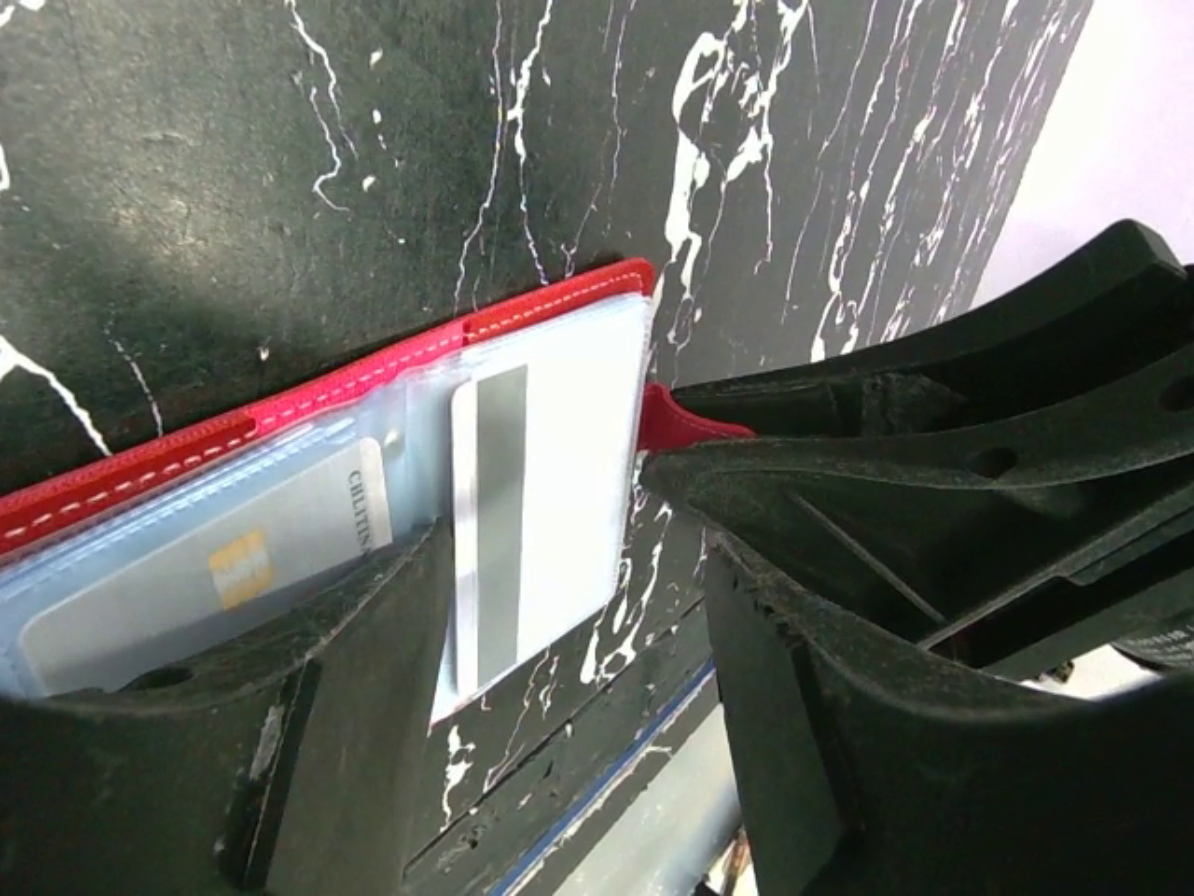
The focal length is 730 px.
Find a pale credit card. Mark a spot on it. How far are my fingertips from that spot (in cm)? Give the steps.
Where the fingertips would meet: pixel (574, 546), depth ≈ 14.9 cm
Pale credit card: pixel (226, 577), depth ≈ 10.5 cm
Forward = object depth − fingertip depth = 10.5 − 14.9 = -4.4 cm
Right of the fingertips ≈ -5.0 cm
Down from the fingertips ≈ -0.1 cm
Straight-line distance = √(forward² + right² + down²) = √((-4.4)² + (-5.0)² + (-0.1)²) = 6.7 cm
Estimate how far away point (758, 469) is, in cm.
17.2
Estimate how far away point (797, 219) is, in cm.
24.4
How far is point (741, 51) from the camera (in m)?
0.175
